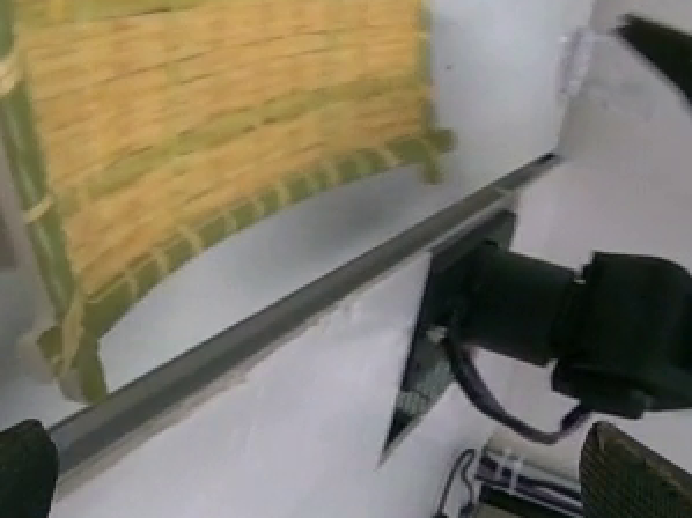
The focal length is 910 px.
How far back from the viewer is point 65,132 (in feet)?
0.577

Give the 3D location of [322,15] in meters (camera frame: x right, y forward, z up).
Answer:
(-0.007, 0.273, 0.071)

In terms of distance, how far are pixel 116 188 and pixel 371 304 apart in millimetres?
208

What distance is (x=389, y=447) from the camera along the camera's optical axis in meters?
0.505

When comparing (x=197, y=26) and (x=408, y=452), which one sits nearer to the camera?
(x=197, y=26)

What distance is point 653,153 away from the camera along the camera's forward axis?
0.775 meters

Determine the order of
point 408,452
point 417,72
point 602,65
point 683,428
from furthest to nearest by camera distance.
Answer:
point 683,428, point 602,65, point 408,452, point 417,72

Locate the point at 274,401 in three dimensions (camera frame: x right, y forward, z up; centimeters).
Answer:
(-2.5, 31.9, -5.0)

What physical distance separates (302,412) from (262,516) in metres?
0.043

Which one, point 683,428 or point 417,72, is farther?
point 683,428

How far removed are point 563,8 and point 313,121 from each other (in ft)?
1.340

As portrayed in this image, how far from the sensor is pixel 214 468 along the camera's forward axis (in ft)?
0.945

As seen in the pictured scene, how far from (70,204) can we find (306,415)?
19.5cm

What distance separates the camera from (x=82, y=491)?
0.218 metres

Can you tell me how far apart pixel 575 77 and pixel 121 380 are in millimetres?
538

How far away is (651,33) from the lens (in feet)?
0.941

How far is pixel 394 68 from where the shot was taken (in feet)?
1.078

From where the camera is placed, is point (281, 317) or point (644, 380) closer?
point (281, 317)

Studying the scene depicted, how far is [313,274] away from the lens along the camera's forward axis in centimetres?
34.1

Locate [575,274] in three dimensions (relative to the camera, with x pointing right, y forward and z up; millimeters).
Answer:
(133, 528, -9)

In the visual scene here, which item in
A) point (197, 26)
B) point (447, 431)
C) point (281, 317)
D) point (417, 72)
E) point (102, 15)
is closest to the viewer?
point (102, 15)

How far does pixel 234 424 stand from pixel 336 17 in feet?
0.433

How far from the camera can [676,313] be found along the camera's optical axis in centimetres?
48.1
